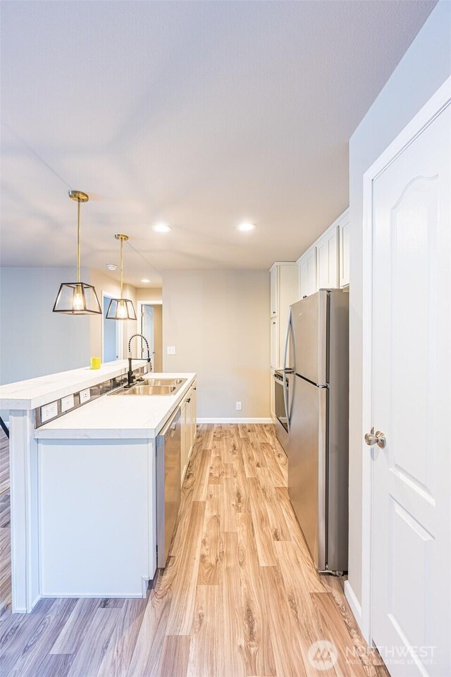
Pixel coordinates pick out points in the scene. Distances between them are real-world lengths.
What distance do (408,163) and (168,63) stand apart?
95 cm

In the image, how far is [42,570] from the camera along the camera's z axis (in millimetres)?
1547

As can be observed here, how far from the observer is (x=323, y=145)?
165cm

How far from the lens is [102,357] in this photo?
543 cm

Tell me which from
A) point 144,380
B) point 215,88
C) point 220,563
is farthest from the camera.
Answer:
point 144,380

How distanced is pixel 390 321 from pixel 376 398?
336 mm

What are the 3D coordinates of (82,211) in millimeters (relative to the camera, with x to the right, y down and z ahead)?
(-1181, -1042, 2520)

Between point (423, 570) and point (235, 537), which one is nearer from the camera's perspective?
point (423, 570)

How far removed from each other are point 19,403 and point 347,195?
2398 millimetres

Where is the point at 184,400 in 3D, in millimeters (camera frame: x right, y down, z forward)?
(-342, 511, 2535)

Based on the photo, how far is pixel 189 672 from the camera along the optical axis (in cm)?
120

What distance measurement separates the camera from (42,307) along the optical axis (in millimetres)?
4684

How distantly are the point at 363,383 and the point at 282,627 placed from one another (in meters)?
1.17

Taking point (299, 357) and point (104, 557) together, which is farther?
point (299, 357)

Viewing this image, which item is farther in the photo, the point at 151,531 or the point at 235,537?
the point at 235,537

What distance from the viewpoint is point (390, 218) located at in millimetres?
1185

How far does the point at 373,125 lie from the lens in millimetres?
1338

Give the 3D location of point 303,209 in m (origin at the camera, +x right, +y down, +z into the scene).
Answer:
(0.63, -1.03, 2.46)

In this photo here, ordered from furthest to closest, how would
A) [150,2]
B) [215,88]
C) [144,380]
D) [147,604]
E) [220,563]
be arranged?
1. [144,380]
2. [220,563]
3. [147,604]
4. [215,88]
5. [150,2]

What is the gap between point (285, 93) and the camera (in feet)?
4.25

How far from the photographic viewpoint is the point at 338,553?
1.72 metres

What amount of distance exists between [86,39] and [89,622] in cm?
238

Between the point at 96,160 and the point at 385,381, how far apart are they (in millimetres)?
1927
